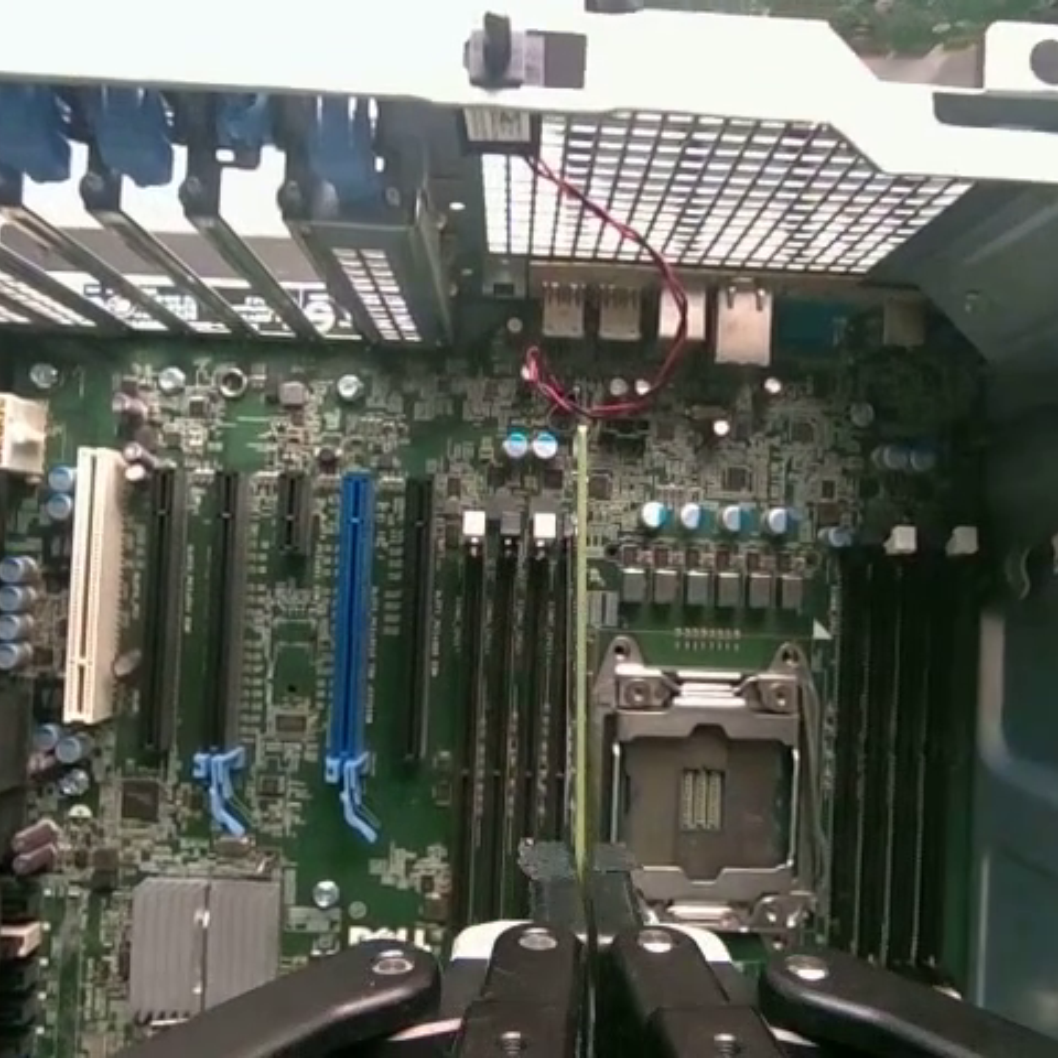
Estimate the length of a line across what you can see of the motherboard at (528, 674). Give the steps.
True span: about 26.3 cm
Edges: (33, 699), (837, 660)
Apparent span = sqrt((837 - 33)^2 + (699 - 660)^2) = 805 px
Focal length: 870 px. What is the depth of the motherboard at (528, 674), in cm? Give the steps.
Distance = focal length * true span / apparent span = 870 * 26.3 / 805 = 28.4 cm
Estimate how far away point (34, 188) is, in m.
0.179
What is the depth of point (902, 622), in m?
0.289
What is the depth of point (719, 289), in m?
0.262
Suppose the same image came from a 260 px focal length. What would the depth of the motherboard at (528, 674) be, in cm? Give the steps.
Distance = focal length * true span / apparent span = 260 * 26.3 / 805 = 8.5 cm
